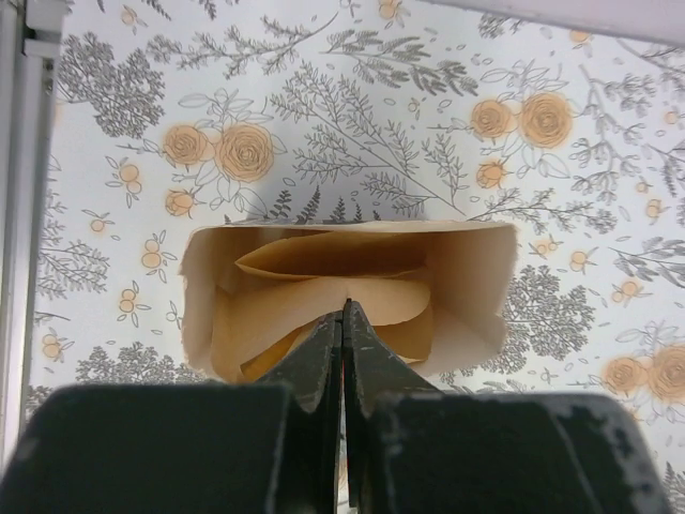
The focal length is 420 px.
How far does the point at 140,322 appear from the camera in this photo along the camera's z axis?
11.54 inches

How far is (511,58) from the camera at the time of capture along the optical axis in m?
0.29

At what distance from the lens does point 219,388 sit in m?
0.04

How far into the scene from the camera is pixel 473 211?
30.3 cm

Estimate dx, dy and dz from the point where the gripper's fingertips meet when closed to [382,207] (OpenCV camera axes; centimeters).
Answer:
(2.6, -5.6, 14.9)

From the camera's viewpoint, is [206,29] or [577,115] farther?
[577,115]

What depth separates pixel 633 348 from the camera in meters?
0.32

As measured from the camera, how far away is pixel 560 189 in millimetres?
305

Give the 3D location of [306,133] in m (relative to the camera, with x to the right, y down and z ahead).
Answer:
(-0.029, -0.086, 0.290)

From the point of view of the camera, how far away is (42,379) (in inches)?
11.48

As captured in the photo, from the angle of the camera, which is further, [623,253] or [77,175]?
[623,253]

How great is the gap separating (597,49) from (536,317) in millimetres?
199

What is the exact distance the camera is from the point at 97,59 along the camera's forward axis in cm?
27.7

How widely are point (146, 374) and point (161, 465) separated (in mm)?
304

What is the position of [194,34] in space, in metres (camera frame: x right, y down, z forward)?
(-0.104, -0.151, 0.280)

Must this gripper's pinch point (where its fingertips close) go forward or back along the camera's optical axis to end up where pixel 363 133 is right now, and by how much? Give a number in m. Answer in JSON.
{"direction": "forward", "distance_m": 0.144}

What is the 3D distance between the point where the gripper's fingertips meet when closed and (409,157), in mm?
179

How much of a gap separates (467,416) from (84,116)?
329 millimetres

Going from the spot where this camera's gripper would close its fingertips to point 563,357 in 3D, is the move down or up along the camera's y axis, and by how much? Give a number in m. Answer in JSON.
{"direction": "down", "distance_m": 0.055}

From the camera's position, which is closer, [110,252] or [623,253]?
[110,252]

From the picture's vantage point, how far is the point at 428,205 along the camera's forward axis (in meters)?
0.30

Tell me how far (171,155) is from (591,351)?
33.9cm

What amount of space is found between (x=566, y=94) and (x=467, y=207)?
0.356 ft

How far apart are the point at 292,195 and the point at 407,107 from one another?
0.10 meters

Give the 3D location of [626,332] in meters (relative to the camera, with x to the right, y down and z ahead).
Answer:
(0.213, 0.057, 0.318)
